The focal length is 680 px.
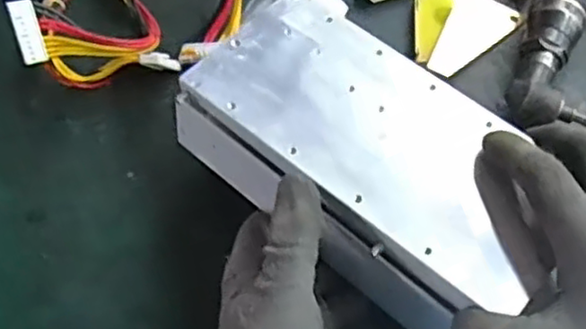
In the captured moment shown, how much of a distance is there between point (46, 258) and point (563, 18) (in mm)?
378

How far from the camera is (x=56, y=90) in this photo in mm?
515

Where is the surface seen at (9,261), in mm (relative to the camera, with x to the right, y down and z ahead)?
(-176, 61, 452)

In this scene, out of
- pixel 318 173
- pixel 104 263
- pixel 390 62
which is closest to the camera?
pixel 318 173

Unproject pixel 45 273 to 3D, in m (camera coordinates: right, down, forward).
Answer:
(-0.153, 0.069, 0.447)

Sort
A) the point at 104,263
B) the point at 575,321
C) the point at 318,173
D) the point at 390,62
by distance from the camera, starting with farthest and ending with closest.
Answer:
the point at 104,263
the point at 390,62
the point at 318,173
the point at 575,321

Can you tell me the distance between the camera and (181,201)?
0.46 metres

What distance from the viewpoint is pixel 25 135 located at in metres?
0.50

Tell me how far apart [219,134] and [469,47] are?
208 mm

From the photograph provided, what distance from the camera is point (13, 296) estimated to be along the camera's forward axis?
0.44 meters

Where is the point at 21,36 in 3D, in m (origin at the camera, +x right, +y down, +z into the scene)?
(-0.175, -0.084, 0.471)

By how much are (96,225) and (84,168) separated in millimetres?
45

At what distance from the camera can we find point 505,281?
1.059ft

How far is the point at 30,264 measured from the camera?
1.479ft

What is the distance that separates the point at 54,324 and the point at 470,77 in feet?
1.06

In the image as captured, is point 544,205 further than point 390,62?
No

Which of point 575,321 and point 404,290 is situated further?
point 404,290

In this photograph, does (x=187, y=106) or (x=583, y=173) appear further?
(x=187, y=106)

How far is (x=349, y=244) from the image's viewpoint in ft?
1.21

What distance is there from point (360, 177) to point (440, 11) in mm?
203

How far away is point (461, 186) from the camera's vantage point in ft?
1.16

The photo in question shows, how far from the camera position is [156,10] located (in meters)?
0.54

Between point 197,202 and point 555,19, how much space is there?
0.907ft
